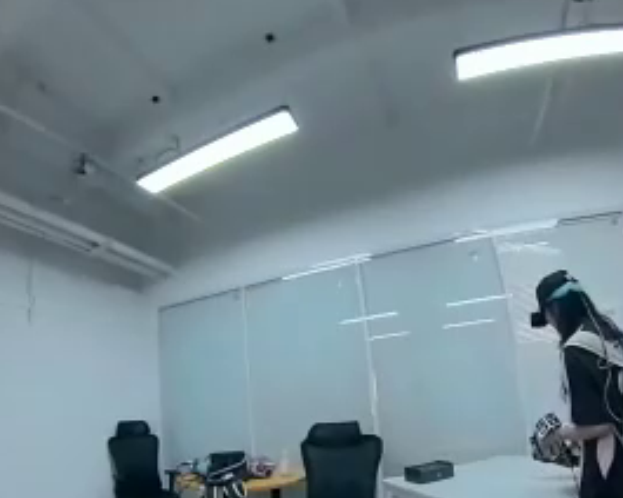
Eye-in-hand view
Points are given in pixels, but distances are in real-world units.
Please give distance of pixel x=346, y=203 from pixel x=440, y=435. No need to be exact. My estimate is 1.9 metres.
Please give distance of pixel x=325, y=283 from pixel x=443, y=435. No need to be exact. My estimate is 1.4 metres.
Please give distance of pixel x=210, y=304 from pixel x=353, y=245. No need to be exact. My estimate is 1.4 metres.
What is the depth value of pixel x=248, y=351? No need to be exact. Its depth is about 2.9 metres.
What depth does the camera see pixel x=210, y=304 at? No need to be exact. 3.2 metres.
